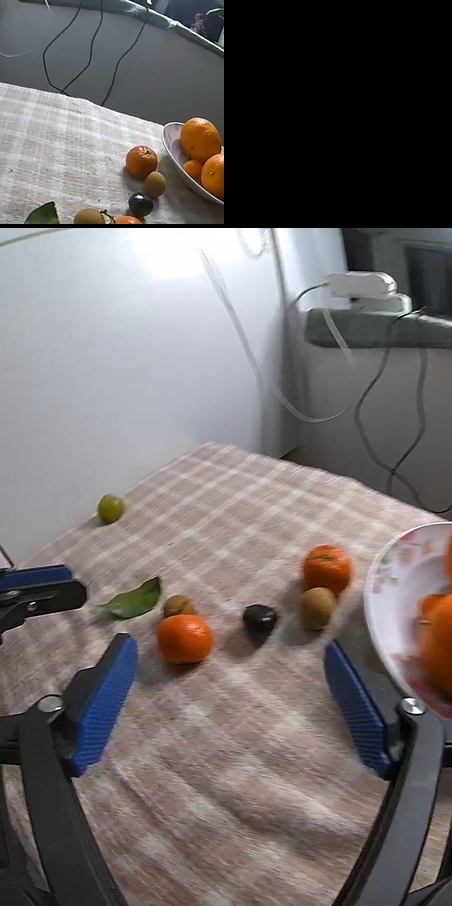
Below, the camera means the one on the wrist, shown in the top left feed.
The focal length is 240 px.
### Between the spot at pixel x=162, y=205 and the dark fruit at x=140, y=204, which is further from where the shot was taken?
spot at pixel x=162, y=205

### Could you check which is nearer to the camera, the small orange fruit at x=193, y=168 or the brown fruit at x=154, y=183?
brown fruit

### Along the viewing direction, how far away is the mandarin at x=141, y=162? In millimetres, please. A rough figure will do. Just the number.
264

### which one is more distant the spot at pixel x=175, y=132 or the spot at pixel x=147, y=59
spot at pixel x=147, y=59

### Let me know the depth of the spot at pixel x=216, y=178. In millimetres, please. A rough figure will do. Just the number.
269

### Give me the direct distance from the small orange fruit at x=193, y=168 to the dark fruit at x=140, y=204. In millimetres, please. A rough figure will do. Just the number.
128

